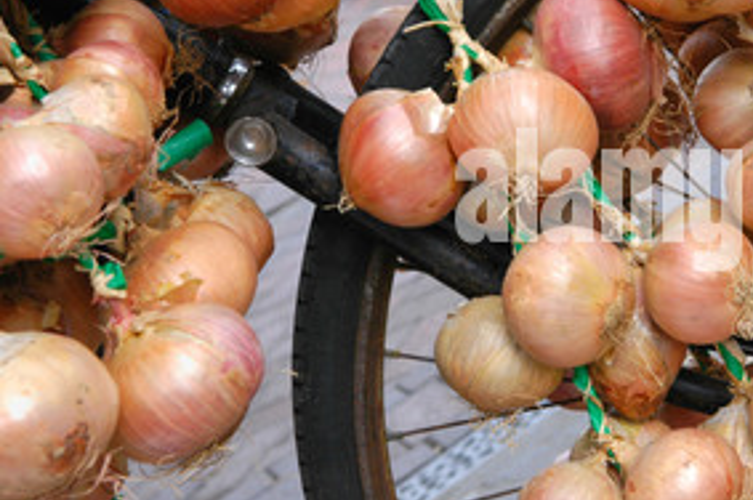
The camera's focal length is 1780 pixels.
Input: I'd like to know the width of the onion at (182,378). [cm] No need to be exact. Answer in JSON.
Output: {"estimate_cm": 7}
